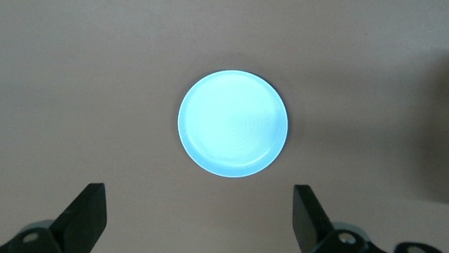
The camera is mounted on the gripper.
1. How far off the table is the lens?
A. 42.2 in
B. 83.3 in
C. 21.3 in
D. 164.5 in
C
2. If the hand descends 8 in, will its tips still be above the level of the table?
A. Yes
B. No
A
